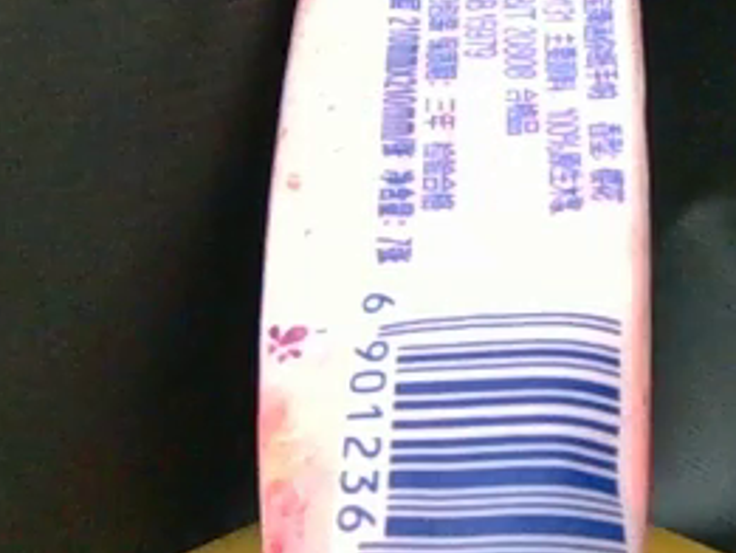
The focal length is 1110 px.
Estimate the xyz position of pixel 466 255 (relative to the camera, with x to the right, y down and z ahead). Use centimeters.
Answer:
(0.6, -0.1, 6.5)

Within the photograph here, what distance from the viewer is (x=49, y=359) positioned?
0.07 m

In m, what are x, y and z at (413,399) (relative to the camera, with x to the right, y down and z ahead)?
(0.003, 0.007, 0.062)

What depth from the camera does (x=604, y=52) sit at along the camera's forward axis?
70 millimetres

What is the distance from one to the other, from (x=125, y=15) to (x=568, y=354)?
3.7 cm

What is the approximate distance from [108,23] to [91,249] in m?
0.01

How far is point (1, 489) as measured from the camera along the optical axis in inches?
2.98

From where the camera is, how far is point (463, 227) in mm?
65

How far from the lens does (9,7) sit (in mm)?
71

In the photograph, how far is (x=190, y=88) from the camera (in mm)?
77

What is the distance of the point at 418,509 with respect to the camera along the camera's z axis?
0.199 feet

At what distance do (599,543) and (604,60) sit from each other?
0.03m

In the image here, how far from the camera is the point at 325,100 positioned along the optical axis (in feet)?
0.23

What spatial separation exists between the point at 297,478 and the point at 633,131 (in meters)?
0.03
